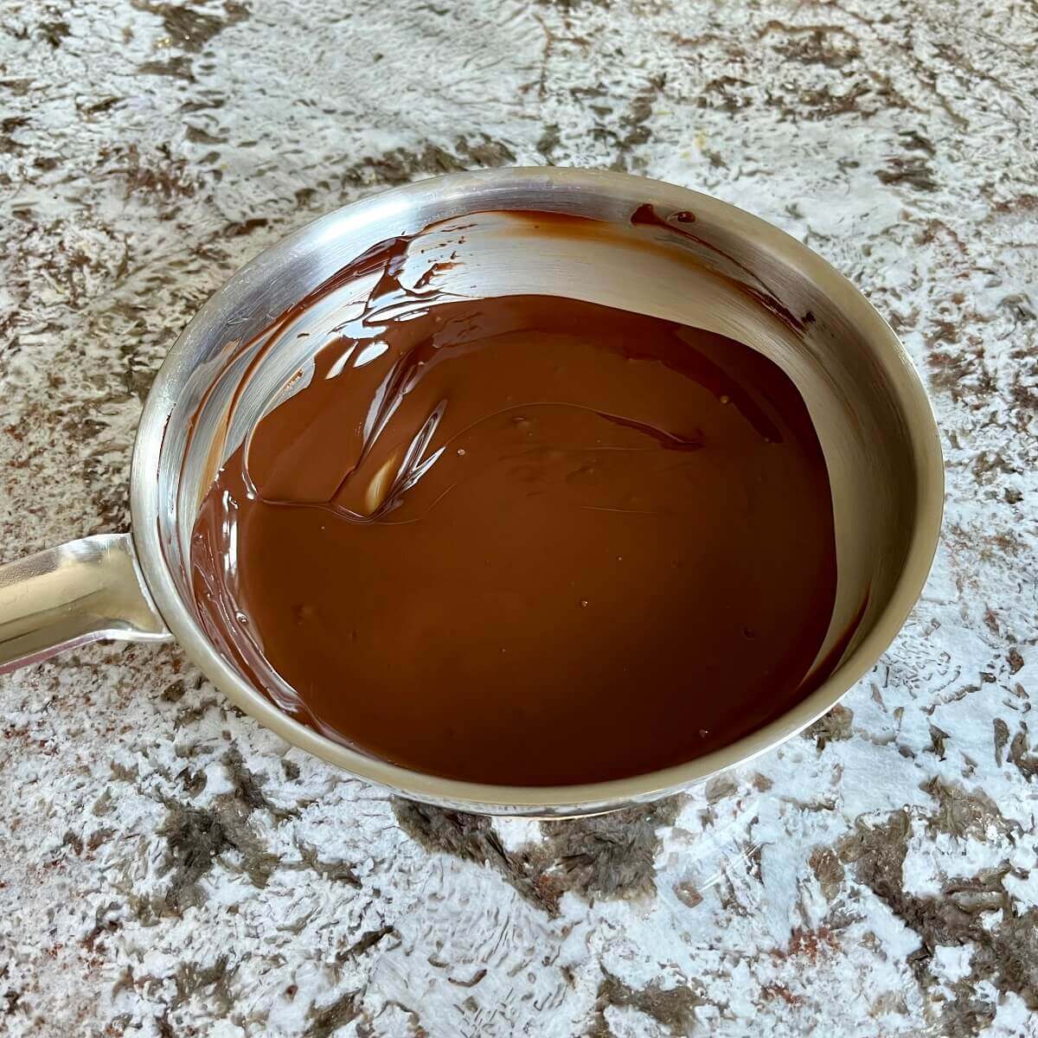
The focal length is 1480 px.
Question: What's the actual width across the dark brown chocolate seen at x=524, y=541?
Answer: 16.0 cm.

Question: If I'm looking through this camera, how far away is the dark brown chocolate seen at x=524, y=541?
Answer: 36.9 cm.

